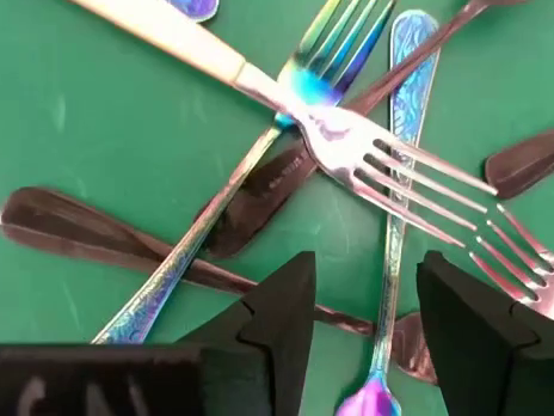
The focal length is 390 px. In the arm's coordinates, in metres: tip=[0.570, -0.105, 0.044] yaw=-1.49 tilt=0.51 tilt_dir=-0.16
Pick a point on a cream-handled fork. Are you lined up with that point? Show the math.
Cream-handled fork: at (337, 136)
Going straight down, the gripper lands at: (343, 264)
Error right in the image ≈ -0.004 m
Error up in the image ≈ 0.047 m
Image right, in the arm's axes = (cos(yaw), sin(yaw)) = (cos(-1.49), sin(-1.49)) = (0.081, -0.997)
Image up, in the arm's axes = (-sin(yaw), cos(yaw)) = (0.997, 0.081)
Move = error right × image right + error up × image up = -0.004 × (0.081, -0.997) + 0.047 × (0.997, 0.081) = (0.047, 0.008) m
Goal = tip + move = (0.570, -0.105) + (0.047, 0.008) = (0.617, -0.097) m
Distance to move = √(0.047² + 0.008²) = 0.048 m
Lined up (within 0.02 m)? 0.048 ≥ 0.02, so no
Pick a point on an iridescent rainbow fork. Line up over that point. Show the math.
Iridescent rainbow fork: at (213, 210)
Going straight down, the gripper lands at: (343, 264)
Error right in the image ≈ -0.049 m
Error up in the image ≈ 0.019 m
Image right, in the arm's axes = (cos(yaw), sin(yaw)) = (cos(-1.49), sin(-1.49)) = (0.081, -0.997)
Image up, in the arm's axes = (-sin(yaw), cos(yaw)) = (0.997, 0.081)
Move = error right × image right + error up × image up = -0.049 × (0.081, -0.997) + 0.019 × (0.997, 0.081) = (0.015, 0.050) m
Goal = tip + move = (0.570, -0.105) + (0.015, 0.050) = (0.585, -0.055) m
Distance to move = √(0.015² + 0.050²) = 0.052 m
Lined up before moving (within 0.02 m)? 0.052 ≥ 0.02, so no
